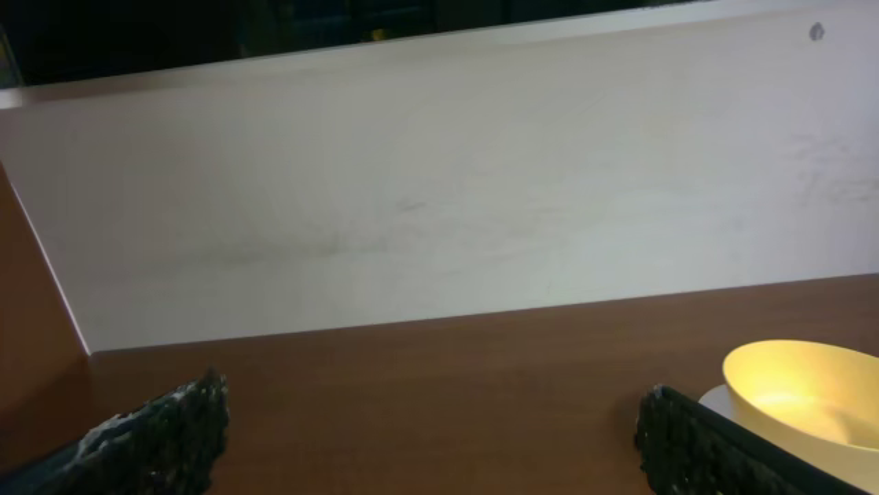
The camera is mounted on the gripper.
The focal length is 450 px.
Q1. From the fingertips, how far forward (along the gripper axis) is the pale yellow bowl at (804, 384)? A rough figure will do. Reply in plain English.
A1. For the fingertips to be even with the pale yellow bowl at (804, 384), the arm must advance 19 centimetres.

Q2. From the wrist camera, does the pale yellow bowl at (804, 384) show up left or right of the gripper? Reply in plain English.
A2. To grasp the pale yellow bowl at (804, 384), the jaws have to slide right.

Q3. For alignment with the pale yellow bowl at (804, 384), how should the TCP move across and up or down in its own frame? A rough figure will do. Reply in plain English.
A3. The in-plane displacement from the gripper axis to the pale yellow bowl at (804, 384) amounts to 28 centimetres right and 17 centimetres down.

